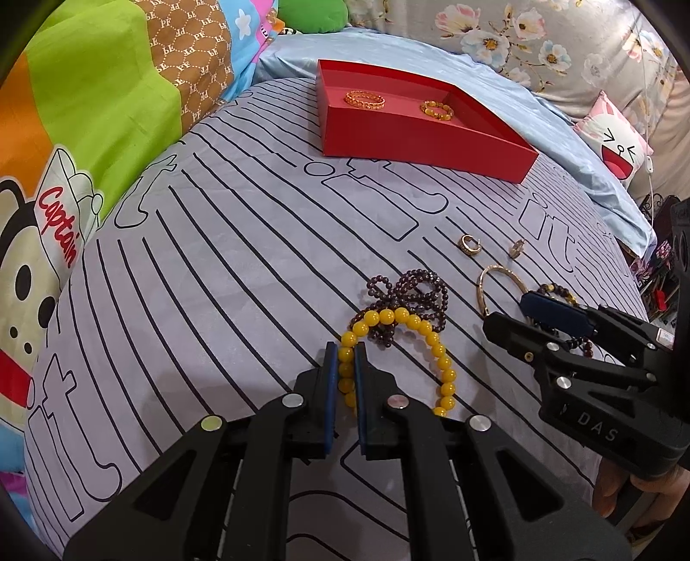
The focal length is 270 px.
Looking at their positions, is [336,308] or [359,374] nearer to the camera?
[359,374]

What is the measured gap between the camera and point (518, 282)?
0.567 ft

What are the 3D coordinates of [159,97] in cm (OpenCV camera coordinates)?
(-19.2, -19.1, 17.5)

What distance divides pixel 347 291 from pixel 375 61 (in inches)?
19.30

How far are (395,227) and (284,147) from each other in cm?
13.0

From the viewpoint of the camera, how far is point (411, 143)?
0.688 ft

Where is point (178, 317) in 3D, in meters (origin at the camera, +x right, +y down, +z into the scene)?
(-0.090, 0.020, 0.123)

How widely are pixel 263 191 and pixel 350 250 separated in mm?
80

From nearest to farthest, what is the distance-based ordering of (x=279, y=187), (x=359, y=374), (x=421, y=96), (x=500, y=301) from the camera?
(x=359, y=374)
(x=500, y=301)
(x=279, y=187)
(x=421, y=96)

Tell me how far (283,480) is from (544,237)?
287 mm

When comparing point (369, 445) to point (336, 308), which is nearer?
point (369, 445)

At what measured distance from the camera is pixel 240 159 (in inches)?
7.85

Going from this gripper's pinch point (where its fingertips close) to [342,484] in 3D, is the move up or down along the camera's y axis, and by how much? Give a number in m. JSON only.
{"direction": "down", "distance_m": 0.056}

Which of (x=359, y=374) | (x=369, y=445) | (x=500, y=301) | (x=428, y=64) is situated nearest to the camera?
(x=369, y=445)

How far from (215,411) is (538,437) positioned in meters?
0.184

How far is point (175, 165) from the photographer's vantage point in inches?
7.33

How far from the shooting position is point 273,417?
0.069 metres

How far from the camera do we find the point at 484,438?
0.188ft

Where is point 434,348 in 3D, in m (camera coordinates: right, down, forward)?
(0.048, 0.036, 0.132)

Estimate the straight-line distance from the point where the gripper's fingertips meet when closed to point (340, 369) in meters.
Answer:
0.014

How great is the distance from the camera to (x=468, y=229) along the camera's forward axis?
19.3cm

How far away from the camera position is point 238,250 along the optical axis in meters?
0.151

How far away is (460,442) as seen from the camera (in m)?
0.063

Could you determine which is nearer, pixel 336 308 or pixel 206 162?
pixel 336 308

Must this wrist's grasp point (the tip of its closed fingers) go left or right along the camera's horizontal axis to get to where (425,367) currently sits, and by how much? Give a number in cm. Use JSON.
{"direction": "right", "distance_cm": 4.3}

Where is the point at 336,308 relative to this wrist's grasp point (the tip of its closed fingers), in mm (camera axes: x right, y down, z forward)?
(-4, -20, 11)

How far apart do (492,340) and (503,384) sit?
0.029 meters
